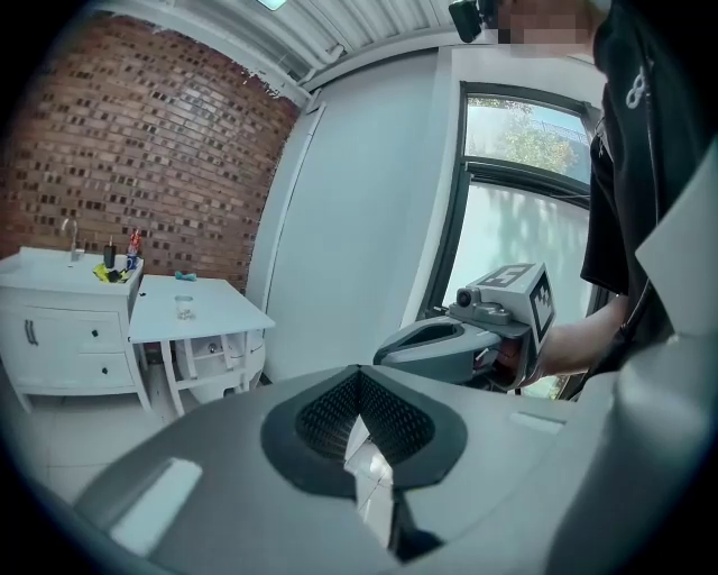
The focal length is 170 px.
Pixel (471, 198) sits 0.759 m from the camera.
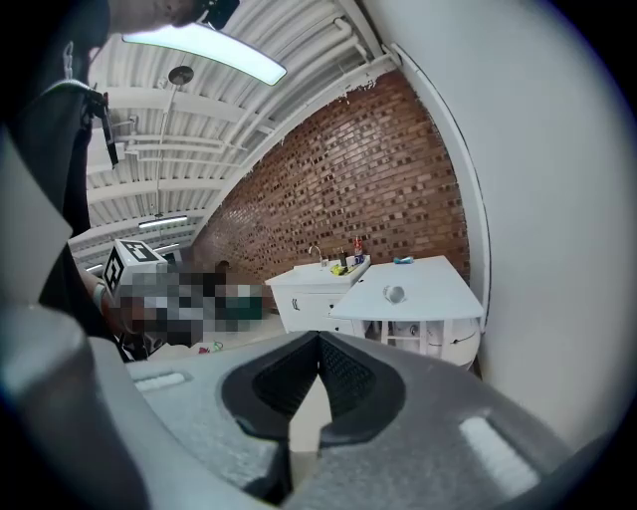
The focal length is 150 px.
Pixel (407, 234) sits 1.137 m from the camera.
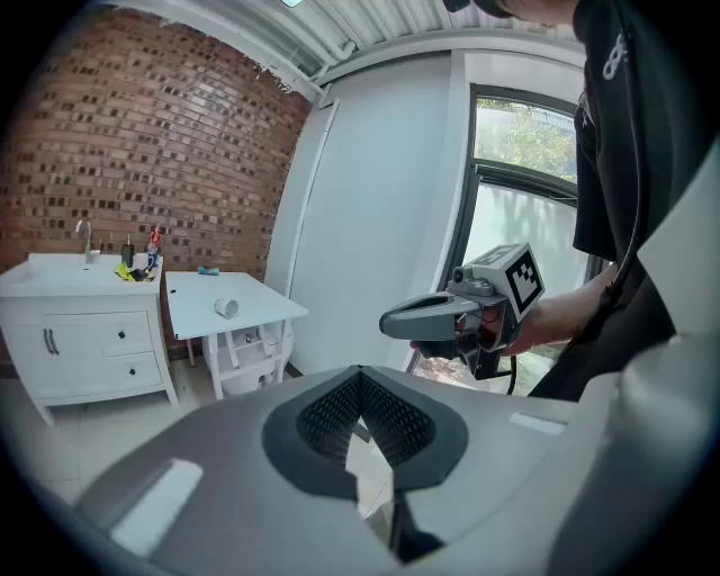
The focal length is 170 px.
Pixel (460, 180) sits 0.719 m from the camera.
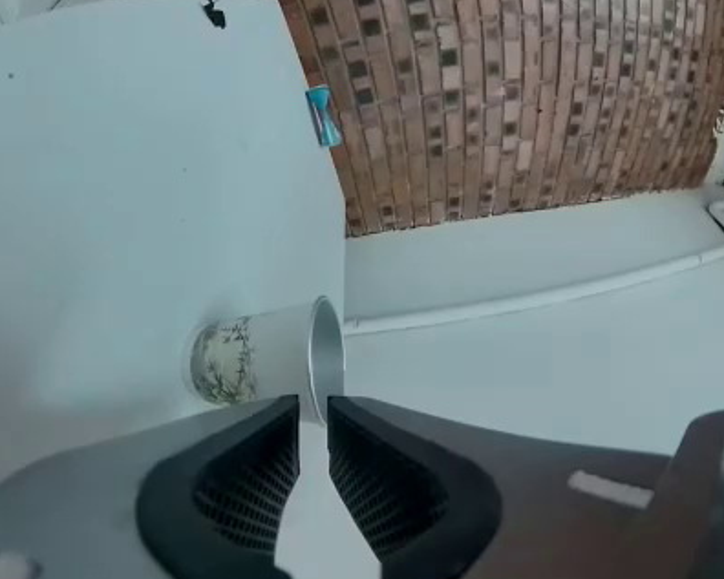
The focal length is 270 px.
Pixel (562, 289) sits 0.741 m from the camera.
